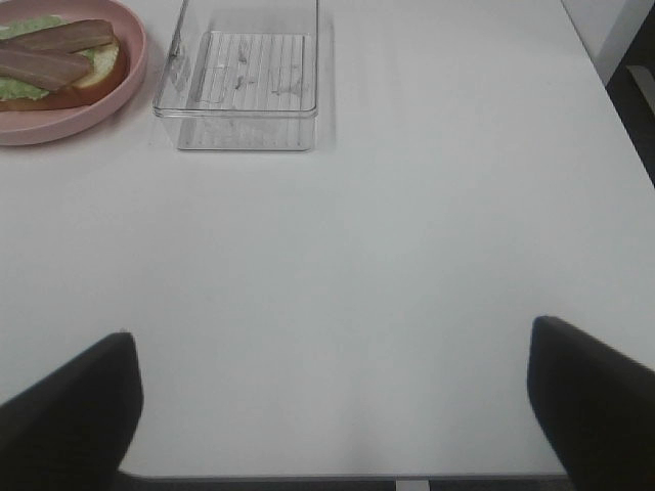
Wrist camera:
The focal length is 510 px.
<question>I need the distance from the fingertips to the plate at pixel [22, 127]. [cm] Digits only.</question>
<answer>44.3</answer>
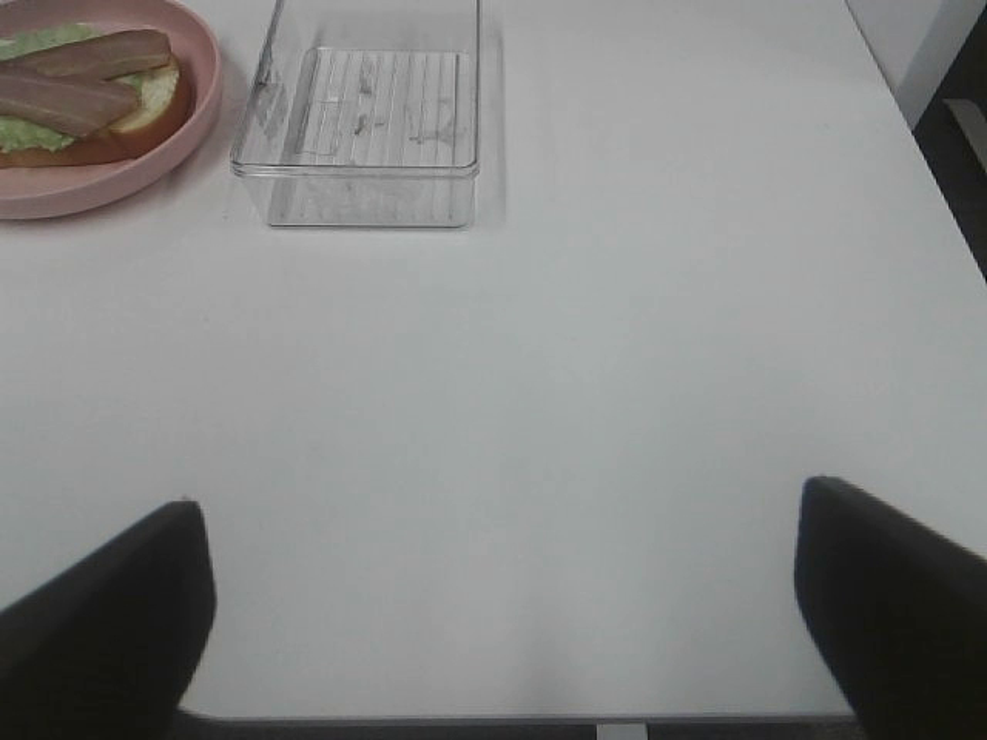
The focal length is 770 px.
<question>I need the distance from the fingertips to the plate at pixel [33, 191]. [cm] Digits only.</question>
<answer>44.3</answer>
